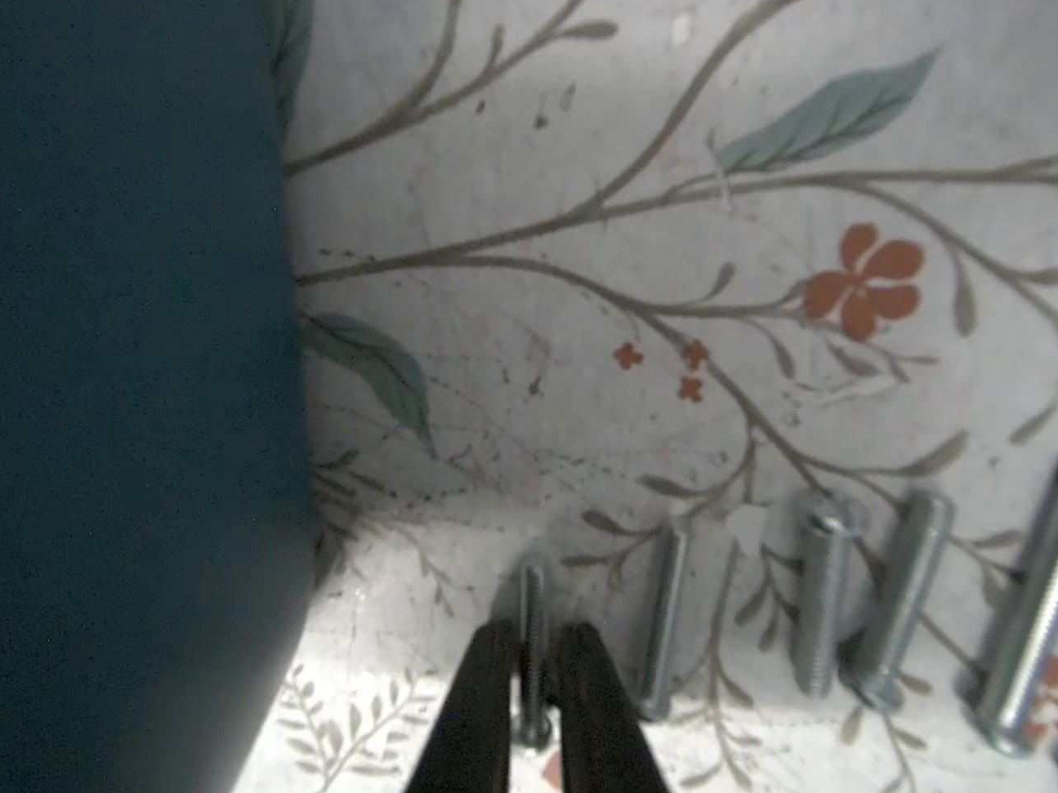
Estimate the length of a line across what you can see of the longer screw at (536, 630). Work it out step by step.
Physical size ≈ 3.4 cm
Opposite edges: (533, 747), (538, 559)
Size in pixels = sqrt((538 - 533)^2 + (747 - 559)^2) = 188 px
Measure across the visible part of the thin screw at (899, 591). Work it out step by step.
Physical size ≈ 3.4 cm
Opposite edges: (868, 705), (928, 490)
Size in pixels = sqrt((928 - 868)^2 + (705 - 490)^2) = 223 px
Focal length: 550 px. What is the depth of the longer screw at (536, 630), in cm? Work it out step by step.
Distance from the camera = focal length * physical size / size in pixels = 550 * 3.4 / 188 = 9.9 cm
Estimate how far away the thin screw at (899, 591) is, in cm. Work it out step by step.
Distance from the camera = focal length * physical size / size in pixels = 550 * 3.4 / 223 = 8.4 cm
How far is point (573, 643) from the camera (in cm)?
8.7
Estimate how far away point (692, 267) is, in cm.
8.1
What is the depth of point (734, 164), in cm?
7.8
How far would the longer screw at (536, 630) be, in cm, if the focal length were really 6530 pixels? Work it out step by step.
Distance from the camera = focal length * physical size / size in pixels = 6530 * 3.4 / 188 = 118.1 cm
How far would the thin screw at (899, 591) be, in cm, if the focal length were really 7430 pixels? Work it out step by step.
Distance from the camera = focal length * physical size / size in pixels = 7430 * 3.4 / 223 = 113.3 cm
